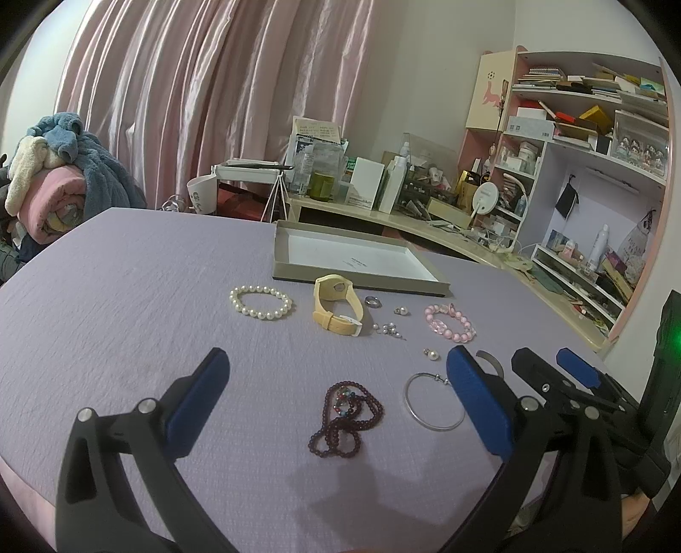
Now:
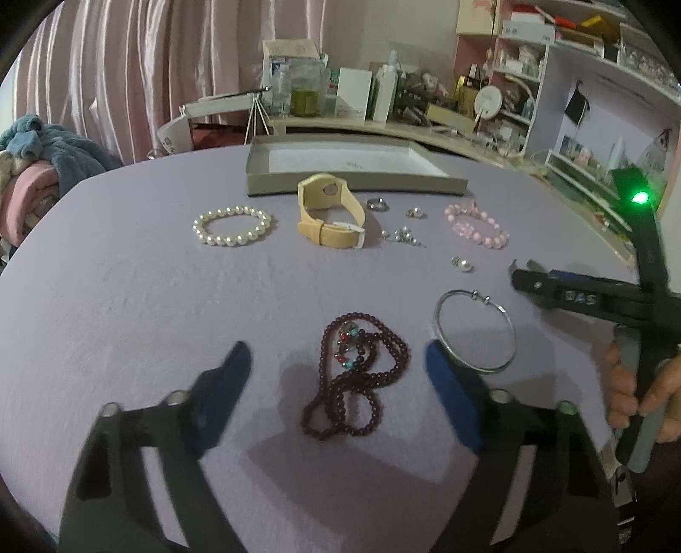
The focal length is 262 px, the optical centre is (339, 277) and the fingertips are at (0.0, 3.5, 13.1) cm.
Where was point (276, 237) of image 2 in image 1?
[295, 318]
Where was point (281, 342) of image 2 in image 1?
[297, 395]
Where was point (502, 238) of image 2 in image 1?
[469, 334]
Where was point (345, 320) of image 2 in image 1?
[342, 385]
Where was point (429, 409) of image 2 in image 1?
[394, 448]
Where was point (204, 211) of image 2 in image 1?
[238, 284]
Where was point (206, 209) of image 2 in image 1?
[239, 282]
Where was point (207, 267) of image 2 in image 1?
[242, 332]
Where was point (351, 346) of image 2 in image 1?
[345, 402]
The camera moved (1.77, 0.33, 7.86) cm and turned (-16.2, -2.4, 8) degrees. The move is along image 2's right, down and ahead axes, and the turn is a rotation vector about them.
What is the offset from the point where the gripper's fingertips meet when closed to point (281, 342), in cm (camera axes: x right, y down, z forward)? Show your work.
Match in image 1: (297, 395)
Lens distortion: small
With the camera's turn undone = (297, 395) rotated by (16.2, 2.4, -8) degrees = (322, 317)
Parallax in x = 322 - 281 = 41 px
Pixels from centre = 322 - 339 = -17 px
Depth = (focal length * move right - pixels from centre * move ahead) / parallax = (262 * 1.77 - (-17) * 7.86) / 41 = (463.74 - (-133.62)) / 41 = 597.36 / 41 = 14.6 cm
Right of the camera ≈ -3.4 cm
Down from the camera ≈ 3.8 cm
Offset = (right, down, depth) - fingertips = (-3.4, 3.8, 14.6) - (0.0, 3.5, 13.1) = (-3.4, 0.3, 1.5) cm
Between the fingers? maybe
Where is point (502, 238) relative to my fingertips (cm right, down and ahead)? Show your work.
Match in image 1: (469, 334)
Lens distortion: too large to triangulate
Depth ≈ 25.3 cm
Right of the camera ≈ 18.5 cm
Down from the camera ≈ -4.5 cm
Offset = (right, down, depth) - fingertips = (18.5, -4.5, 25.3) - (0.0, 3.5, 13.1) = (18.5, -8.0, 12.2) cm
Between the fingers? no
